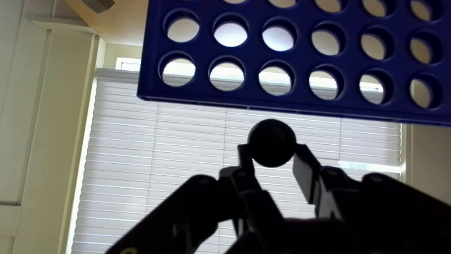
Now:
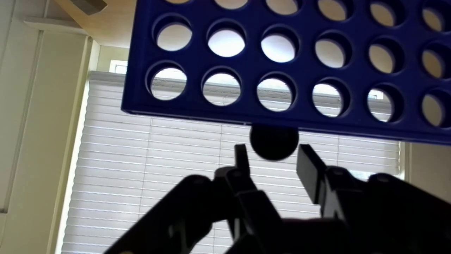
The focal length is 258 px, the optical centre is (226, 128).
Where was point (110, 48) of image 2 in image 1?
[116, 46]
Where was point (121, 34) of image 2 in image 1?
[127, 31]
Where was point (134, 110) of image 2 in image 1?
[148, 96]
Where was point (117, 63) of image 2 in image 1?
[123, 60]
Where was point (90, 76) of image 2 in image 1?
[97, 73]
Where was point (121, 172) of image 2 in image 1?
[128, 165]
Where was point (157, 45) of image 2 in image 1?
[168, 37]
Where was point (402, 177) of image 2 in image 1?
[403, 169]
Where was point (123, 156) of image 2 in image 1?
[131, 150]
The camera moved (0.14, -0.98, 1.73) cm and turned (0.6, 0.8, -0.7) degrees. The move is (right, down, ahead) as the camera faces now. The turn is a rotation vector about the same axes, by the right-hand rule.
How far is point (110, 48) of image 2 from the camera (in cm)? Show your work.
Same point in image 1: (116, 46)
Lens distortion: small
Corrected for the turn = (116, 46) rotated by (-0.6, -0.8, 0.7) degrees = (113, 47)
Parallax in x = 113 - 110 = 3 px, too small to triangulate
Depth by eye ≈ 74.4 cm
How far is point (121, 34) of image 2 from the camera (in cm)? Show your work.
Same point in image 1: (127, 31)
Lens distortion: small
Corrected for the turn = (127, 31) rotated by (-0.6, -0.8, 0.7) degrees = (124, 32)
Parallax in x = 124 - 121 = 3 px, too small to triangulate
Depth by eye ≈ 60.1 cm
